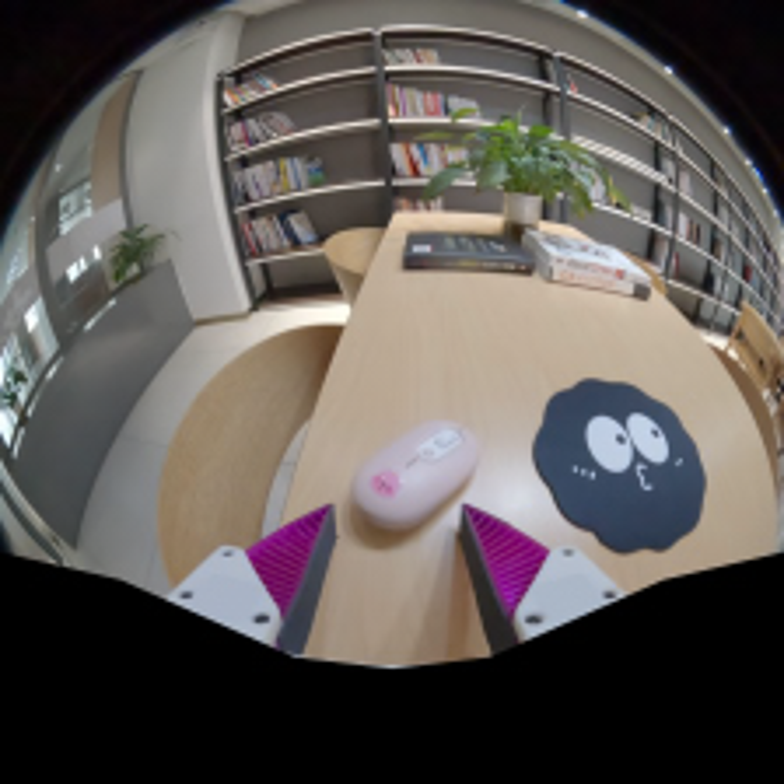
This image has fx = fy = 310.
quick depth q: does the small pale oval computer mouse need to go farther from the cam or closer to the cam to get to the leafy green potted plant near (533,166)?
farther
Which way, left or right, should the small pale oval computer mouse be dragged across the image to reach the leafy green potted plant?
right
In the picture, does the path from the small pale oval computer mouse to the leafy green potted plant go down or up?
up
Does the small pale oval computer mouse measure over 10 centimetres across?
no
